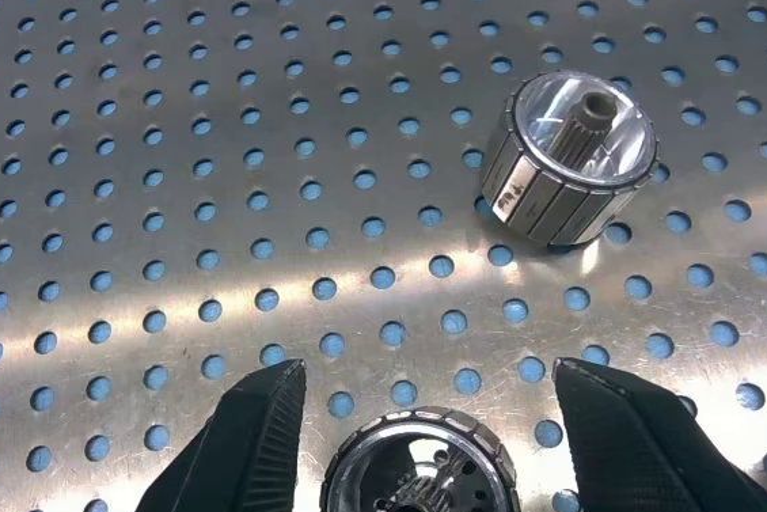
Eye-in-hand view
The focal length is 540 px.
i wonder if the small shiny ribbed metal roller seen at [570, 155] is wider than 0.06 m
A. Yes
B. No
B.

